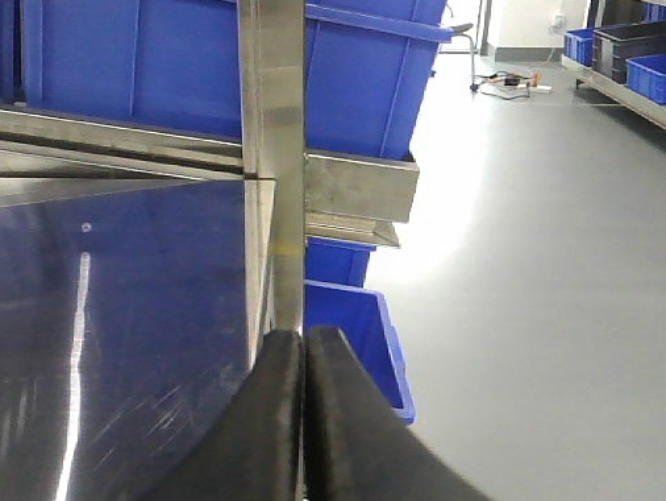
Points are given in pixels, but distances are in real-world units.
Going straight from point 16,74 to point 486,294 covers 1.57 meters.
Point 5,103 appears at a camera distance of 0.72 meters.
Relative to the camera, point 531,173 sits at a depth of 3.02 meters.
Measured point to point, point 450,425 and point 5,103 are 1.15 meters apart.
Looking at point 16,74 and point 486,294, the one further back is point 486,294.
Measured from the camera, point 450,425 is 1.50 meters away.
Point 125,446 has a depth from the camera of 0.32 meters.
